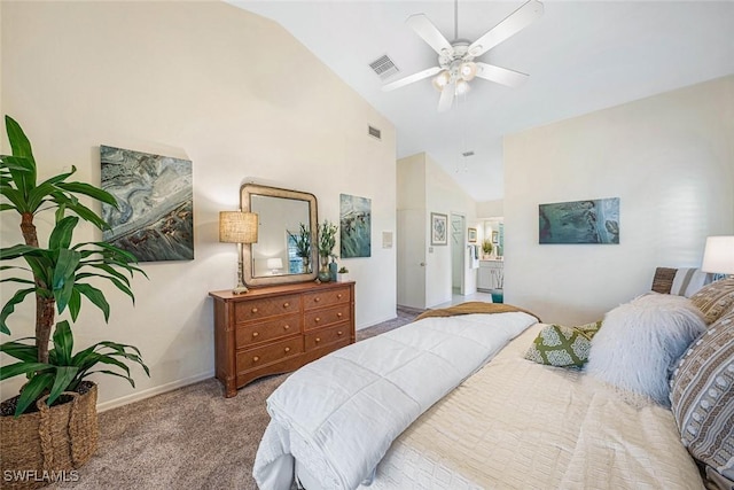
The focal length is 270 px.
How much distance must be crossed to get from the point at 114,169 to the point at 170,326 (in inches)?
51.7

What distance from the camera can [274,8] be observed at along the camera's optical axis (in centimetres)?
272

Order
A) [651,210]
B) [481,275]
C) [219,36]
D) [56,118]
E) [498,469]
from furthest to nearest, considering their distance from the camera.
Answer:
[481,275], [651,210], [219,36], [56,118], [498,469]

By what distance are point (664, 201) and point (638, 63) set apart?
149cm

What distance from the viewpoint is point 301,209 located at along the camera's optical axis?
3.16 metres

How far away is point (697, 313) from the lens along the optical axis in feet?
3.61

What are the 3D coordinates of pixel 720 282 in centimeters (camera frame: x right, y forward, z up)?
(178, 138, -19)

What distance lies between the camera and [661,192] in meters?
3.06

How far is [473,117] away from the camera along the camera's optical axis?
386 cm

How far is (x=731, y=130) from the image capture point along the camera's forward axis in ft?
8.91

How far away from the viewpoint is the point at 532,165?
3.96 meters

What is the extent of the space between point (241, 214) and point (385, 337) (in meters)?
1.71

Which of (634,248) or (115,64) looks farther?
(634,248)

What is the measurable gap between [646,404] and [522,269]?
328 centimetres

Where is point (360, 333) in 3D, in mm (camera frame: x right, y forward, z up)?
(-86, 3738, -1208)

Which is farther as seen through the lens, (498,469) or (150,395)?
(150,395)

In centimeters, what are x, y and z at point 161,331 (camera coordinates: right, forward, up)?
(-172, 228, -72)

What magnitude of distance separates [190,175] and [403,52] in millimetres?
2475

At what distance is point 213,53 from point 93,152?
1.36 meters

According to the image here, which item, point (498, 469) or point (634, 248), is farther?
point (634, 248)

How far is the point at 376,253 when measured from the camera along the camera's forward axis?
13.6 ft

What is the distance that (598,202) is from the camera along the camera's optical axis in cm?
343

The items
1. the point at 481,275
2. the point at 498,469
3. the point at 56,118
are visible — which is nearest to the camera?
the point at 498,469
